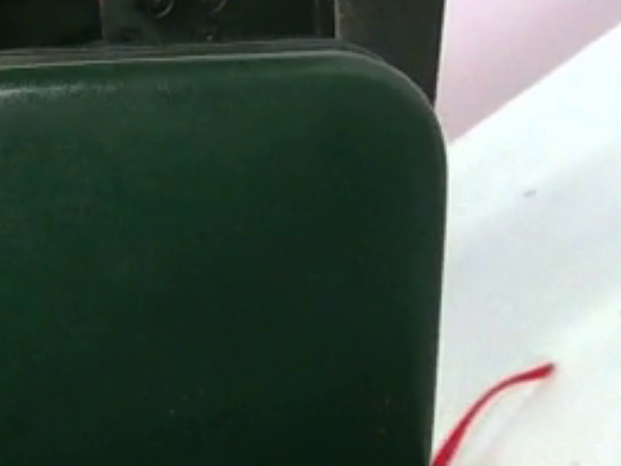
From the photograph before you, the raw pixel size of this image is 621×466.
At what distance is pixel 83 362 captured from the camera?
112 mm

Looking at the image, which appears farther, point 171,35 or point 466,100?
point 466,100

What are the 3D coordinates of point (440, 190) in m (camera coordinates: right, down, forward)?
(0.015, -0.005, 0.120)

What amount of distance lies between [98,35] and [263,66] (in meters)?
0.089

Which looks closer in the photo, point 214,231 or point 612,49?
point 214,231

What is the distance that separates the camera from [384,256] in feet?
0.386

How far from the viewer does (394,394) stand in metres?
0.121

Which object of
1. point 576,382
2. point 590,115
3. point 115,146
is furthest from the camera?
point 590,115

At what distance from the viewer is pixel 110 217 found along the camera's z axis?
0.110m

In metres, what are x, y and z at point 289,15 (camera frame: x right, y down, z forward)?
(-0.004, -0.039, 0.183)

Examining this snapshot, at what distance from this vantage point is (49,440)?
0.114m

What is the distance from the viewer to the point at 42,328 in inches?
4.37

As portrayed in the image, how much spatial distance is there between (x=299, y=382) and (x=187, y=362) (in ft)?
0.047

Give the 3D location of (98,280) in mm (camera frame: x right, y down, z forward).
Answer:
(-25, 6, 111)

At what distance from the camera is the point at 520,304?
0.695 meters

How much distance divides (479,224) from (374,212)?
26.14 inches

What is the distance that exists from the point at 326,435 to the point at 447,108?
2.589 ft

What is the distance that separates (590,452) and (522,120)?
1.071ft

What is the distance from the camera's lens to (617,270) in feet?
2.234

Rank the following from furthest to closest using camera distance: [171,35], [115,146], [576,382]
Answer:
[576,382] > [171,35] > [115,146]

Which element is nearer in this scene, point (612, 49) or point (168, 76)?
point (168, 76)

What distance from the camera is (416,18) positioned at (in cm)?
17.7
